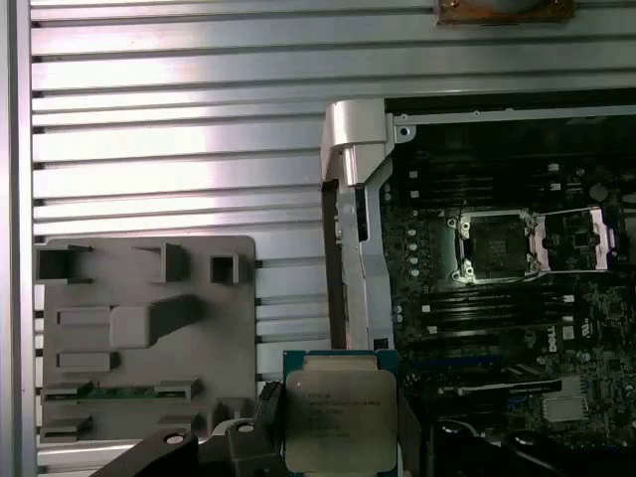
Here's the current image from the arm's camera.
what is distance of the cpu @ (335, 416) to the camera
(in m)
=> 0.149 m.
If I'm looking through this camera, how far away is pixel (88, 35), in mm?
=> 432 mm.
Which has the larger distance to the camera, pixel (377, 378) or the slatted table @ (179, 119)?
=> The slatted table @ (179, 119).
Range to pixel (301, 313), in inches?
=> 16.4 in.
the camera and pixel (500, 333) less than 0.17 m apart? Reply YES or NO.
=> NO.
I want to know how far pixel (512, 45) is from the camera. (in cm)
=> 44.0 cm.
